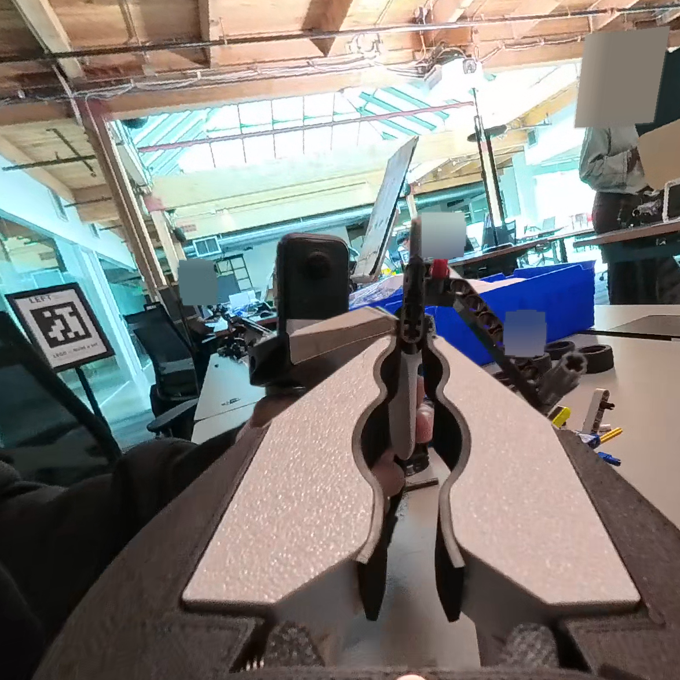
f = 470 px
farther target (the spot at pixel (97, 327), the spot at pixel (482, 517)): The spot at pixel (97, 327).
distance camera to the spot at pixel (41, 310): 1.85 m.
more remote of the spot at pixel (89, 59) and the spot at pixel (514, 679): The spot at pixel (89, 59).
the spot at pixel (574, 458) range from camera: 0.08 m.
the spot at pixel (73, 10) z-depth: 4.24 m.
